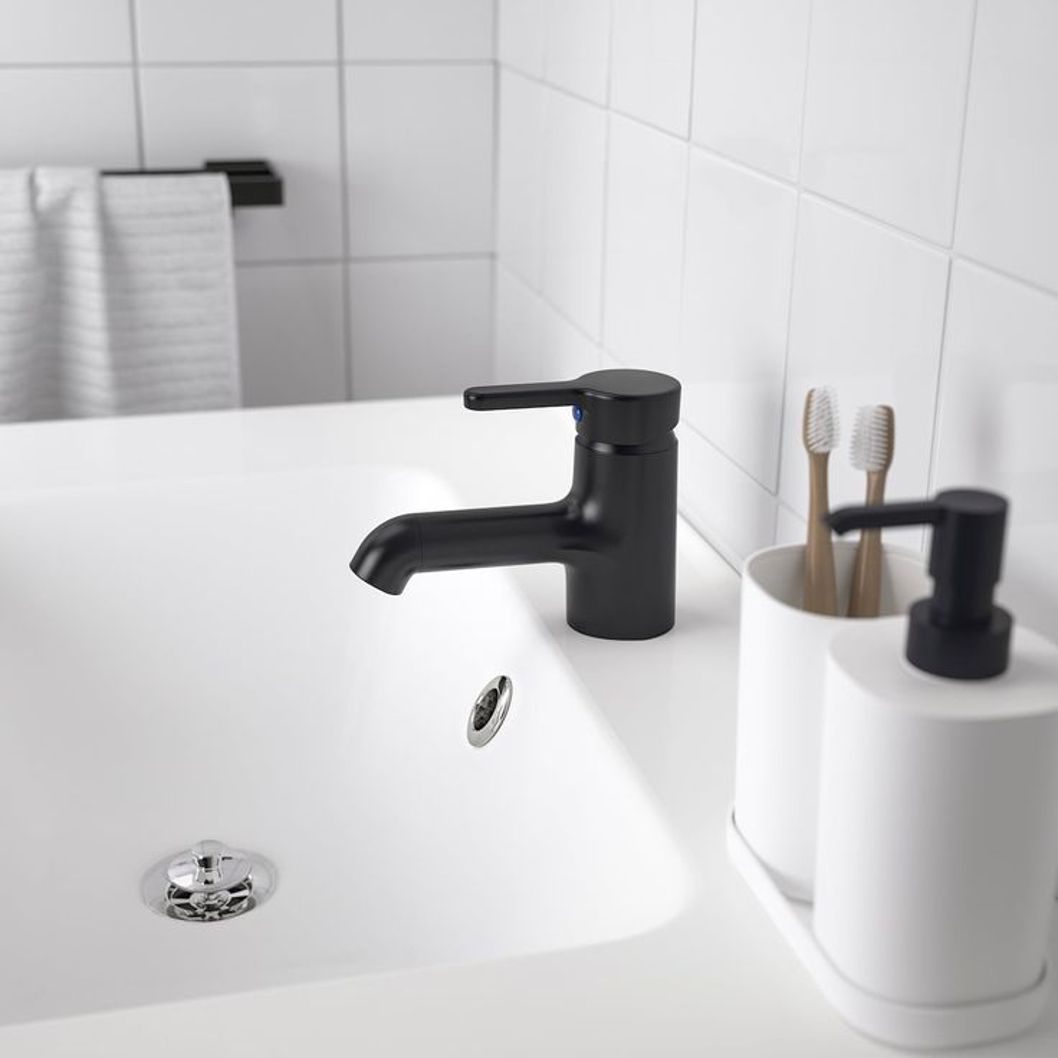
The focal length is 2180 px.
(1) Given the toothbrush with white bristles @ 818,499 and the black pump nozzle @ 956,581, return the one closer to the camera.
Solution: The black pump nozzle is in front.
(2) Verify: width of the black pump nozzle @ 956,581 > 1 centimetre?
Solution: Yes
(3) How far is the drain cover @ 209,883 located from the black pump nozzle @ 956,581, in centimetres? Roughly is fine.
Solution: It's about 43 centimetres.
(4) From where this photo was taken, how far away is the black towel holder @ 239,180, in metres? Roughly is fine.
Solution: Estimated at 1.42 metres.
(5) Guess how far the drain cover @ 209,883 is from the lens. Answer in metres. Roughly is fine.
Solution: Around 0.96 metres.
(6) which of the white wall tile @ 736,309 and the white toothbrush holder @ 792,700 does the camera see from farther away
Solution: That's the white wall tile.
